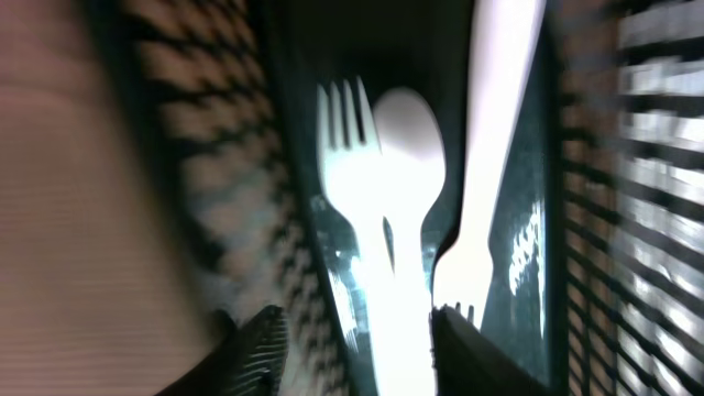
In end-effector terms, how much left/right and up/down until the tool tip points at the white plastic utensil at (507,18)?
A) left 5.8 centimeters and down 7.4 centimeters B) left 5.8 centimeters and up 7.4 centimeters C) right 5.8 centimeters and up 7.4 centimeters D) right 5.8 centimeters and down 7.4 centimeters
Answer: C
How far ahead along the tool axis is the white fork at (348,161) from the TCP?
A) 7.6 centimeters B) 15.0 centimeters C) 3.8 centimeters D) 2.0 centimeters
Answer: A
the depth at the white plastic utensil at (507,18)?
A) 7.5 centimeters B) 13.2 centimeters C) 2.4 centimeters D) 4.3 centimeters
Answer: B
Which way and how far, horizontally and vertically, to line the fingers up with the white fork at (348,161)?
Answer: Left 0.2 centimeters and up 1.8 centimeters.
